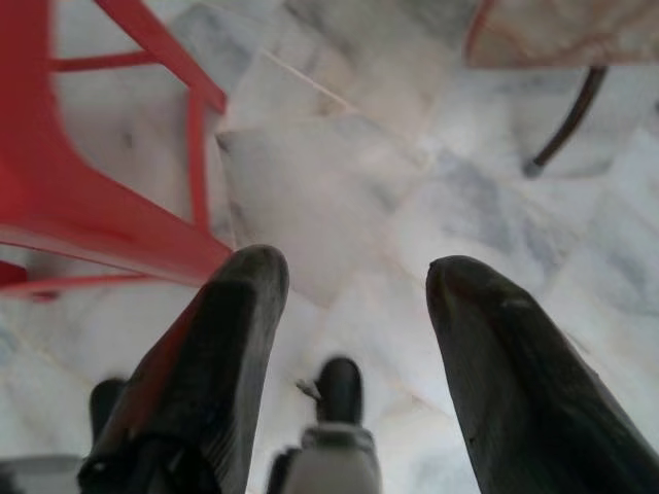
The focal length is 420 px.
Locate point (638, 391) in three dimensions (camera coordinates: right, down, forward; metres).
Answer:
(0.485, 0.230, 0.636)

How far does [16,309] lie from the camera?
26.30 inches

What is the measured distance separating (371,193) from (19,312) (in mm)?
602

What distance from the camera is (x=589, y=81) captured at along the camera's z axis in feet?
1.73

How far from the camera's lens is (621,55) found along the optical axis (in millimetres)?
413

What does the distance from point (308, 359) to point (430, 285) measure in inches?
22.67

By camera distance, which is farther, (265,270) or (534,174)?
(534,174)

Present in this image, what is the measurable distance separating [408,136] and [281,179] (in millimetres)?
222

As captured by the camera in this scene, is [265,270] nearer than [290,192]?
Yes

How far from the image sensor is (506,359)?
0.06 metres

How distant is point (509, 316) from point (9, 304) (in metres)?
0.82

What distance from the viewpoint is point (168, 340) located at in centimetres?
6.2

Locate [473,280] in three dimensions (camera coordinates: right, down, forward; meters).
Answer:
(0.029, 0.007, 0.083)

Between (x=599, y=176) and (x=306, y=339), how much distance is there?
0.55 meters

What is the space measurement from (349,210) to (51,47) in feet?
1.46

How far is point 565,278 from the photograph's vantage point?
654 millimetres

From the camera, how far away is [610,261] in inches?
25.81

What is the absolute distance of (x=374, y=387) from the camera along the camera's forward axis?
0.64 meters

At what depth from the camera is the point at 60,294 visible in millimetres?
666

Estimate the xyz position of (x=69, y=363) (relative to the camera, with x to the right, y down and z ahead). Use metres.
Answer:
(-0.412, 0.192, 0.658)
